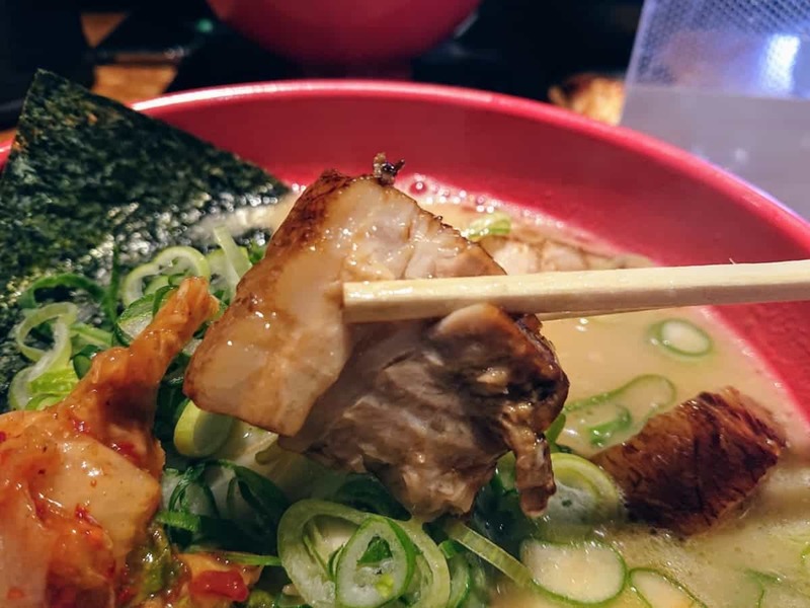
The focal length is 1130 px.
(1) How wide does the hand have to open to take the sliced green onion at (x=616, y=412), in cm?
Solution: My estimate is 1.0 centimeters.
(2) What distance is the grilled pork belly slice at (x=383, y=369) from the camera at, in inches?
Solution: Roughly 6.8 inches.
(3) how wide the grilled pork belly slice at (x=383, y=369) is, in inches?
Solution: Approximately 2.2 inches.
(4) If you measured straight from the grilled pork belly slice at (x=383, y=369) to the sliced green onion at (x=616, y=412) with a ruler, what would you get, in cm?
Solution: About 6.9 centimeters apart.
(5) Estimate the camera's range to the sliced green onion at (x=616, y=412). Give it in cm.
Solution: Maybe 22.4 centimeters.
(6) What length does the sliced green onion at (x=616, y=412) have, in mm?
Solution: That's around 25 millimeters.
